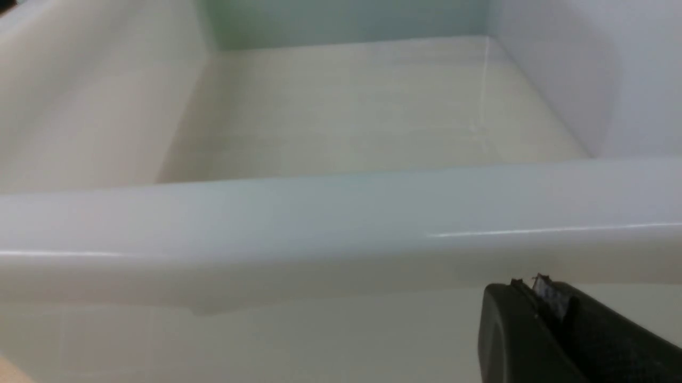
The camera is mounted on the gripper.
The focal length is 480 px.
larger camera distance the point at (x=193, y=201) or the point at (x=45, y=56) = the point at (x=45, y=56)
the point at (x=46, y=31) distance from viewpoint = 25.5 centimetres
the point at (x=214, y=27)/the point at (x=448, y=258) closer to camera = the point at (x=448, y=258)
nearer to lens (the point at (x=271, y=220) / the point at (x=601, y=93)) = the point at (x=271, y=220)
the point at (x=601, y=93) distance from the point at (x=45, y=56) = 37.1 centimetres
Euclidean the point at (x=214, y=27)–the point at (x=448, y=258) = 53.2 centimetres
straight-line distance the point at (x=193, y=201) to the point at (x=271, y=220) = 2.4 centimetres
